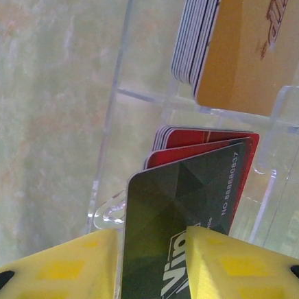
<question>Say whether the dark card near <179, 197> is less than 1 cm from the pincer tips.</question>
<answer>No.</answer>
